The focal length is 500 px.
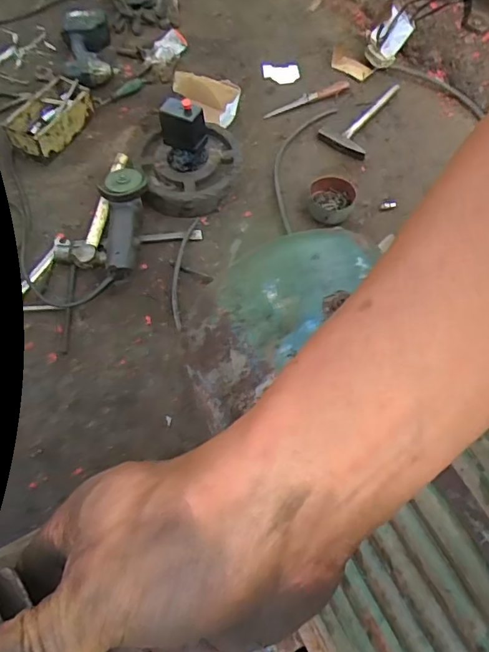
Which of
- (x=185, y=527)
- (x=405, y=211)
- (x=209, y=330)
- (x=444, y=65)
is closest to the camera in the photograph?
(x=185, y=527)

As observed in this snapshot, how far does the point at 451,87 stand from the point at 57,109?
105.9cm

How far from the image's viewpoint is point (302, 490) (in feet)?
0.504

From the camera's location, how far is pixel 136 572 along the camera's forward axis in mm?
144

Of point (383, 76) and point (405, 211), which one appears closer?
point (405, 211)

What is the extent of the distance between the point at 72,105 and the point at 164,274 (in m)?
0.607

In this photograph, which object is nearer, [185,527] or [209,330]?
[185,527]

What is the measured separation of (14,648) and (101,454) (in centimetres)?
75.5

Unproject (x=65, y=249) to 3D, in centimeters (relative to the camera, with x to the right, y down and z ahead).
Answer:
(-39.6, -17.0, 110.3)

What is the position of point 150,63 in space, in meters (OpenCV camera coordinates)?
(-0.292, -0.819, 1.556)

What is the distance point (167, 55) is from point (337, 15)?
57.4 centimetres

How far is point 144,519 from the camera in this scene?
0.152 m

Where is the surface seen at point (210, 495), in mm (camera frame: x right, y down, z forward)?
(-10, 51, 150)

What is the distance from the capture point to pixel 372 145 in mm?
1265

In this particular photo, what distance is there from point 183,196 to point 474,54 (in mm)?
895

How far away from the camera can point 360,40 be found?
1.504 metres

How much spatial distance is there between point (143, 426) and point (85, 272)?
36.7 centimetres

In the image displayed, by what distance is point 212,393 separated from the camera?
12.47 inches

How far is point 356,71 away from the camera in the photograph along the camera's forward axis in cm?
141.5

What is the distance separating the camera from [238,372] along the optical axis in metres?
0.295

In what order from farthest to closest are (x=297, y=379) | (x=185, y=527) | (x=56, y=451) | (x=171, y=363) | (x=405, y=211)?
(x=405, y=211), (x=171, y=363), (x=56, y=451), (x=297, y=379), (x=185, y=527)

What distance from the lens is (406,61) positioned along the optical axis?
141.3 cm
